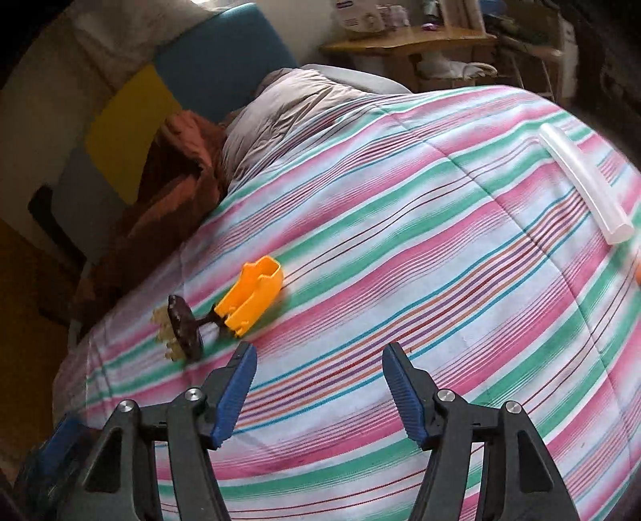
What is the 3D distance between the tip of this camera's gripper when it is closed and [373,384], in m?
0.050

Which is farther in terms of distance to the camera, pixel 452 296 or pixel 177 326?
pixel 177 326

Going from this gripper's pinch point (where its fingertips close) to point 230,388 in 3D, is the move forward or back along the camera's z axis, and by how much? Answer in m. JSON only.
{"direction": "back", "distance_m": 0.048}

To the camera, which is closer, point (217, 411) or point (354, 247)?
point (217, 411)

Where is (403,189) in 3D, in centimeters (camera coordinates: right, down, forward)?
(7.7, -8.3, 20.7)

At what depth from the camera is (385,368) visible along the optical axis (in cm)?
11.2

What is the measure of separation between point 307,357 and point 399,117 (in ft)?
0.985

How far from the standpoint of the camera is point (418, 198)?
0.196 metres

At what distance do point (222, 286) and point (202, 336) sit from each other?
5.5 centimetres

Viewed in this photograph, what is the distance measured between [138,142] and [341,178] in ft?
2.497

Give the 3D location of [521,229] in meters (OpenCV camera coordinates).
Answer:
(0.165, -0.042, 0.147)

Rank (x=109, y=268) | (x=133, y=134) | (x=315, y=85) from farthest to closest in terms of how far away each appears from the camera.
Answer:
(x=133, y=134) → (x=315, y=85) → (x=109, y=268)

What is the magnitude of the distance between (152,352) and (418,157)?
374 millimetres

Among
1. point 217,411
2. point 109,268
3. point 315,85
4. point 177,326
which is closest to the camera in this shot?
point 217,411

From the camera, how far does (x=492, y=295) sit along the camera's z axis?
0.457ft

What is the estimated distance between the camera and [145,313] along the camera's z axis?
28.0 cm

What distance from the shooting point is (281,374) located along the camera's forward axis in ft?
0.578

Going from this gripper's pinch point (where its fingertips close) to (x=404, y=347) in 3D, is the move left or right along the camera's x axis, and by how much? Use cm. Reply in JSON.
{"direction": "right", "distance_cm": 5.5}

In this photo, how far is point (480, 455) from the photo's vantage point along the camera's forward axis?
9.7 cm

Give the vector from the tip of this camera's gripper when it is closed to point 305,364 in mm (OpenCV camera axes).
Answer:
(-11, 25, 43)

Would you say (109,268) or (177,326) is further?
(109,268)

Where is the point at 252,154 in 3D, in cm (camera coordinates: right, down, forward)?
(-12.1, -22.8, 39.4)

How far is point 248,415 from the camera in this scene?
0.169 metres

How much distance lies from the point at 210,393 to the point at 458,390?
0.450 feet

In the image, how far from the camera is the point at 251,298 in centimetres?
19.0

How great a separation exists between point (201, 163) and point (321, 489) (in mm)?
346

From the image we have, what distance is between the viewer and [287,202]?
258 mm
